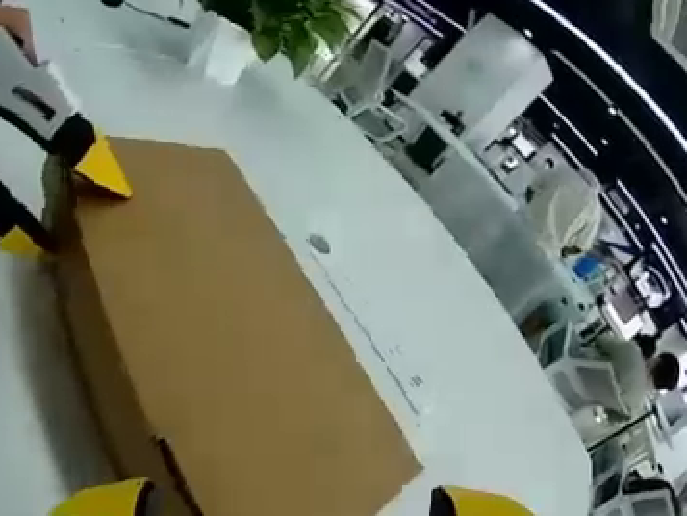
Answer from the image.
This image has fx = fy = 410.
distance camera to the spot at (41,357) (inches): 7.9
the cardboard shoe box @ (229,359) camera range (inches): 7.5
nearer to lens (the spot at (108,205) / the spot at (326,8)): spot at (108,205)
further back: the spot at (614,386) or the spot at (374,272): spot at (614,386)
